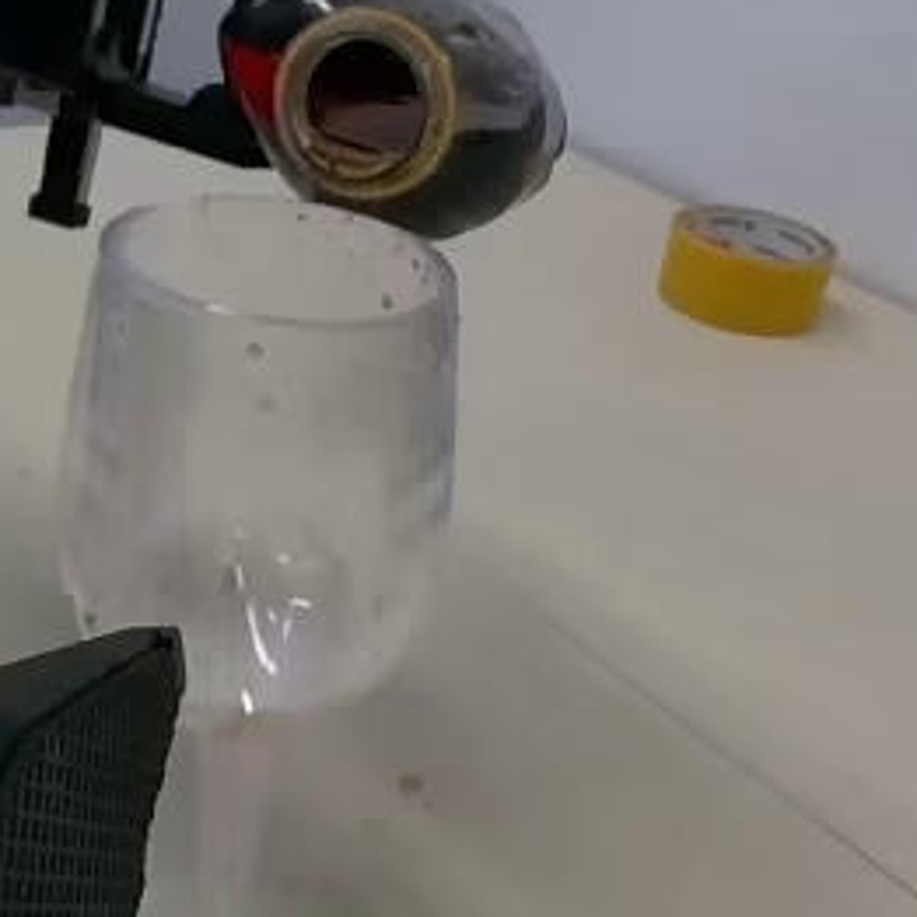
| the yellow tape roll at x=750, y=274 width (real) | 8.1 cm. |
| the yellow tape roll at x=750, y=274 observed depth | 68.7 cm. |
